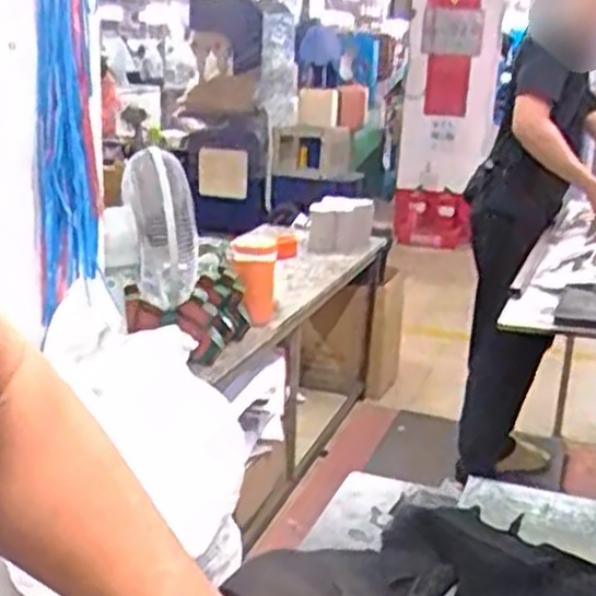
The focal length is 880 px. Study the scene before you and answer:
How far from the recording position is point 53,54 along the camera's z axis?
1457 mm

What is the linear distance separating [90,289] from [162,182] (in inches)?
13.96

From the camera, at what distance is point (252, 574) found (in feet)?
2.804

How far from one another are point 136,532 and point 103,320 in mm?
1150

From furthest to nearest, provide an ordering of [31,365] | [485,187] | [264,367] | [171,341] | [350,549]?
[264,367] > [485,187] > [171,341] > [350,549] > [31,365]

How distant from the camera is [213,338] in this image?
86.36 inches

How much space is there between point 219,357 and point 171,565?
65.96 inches

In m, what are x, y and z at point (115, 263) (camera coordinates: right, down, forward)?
(-0.422, -0.081, 2.023)

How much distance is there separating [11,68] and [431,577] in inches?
43.22

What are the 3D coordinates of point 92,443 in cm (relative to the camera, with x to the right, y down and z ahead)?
(-11.4, 8.0, 48.0)

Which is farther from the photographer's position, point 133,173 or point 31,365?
point 133,173

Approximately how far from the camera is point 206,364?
7.167 ft

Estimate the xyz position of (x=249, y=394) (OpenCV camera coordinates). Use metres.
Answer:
(-0.146, 0.291, 2.641)

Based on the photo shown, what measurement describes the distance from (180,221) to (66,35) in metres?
0.443

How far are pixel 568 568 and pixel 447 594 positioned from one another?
13.2 centimetres

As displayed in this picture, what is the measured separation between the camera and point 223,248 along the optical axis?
2665mm

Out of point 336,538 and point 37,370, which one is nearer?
point 37,370

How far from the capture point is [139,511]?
483mm

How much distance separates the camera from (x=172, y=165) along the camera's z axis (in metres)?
1.900

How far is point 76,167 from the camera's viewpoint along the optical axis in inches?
59.66

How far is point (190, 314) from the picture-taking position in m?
2.154

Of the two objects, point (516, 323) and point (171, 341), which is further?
point (516, 323)

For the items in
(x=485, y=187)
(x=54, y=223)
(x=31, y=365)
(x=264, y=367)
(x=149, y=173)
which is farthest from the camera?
(x=264, y=367)
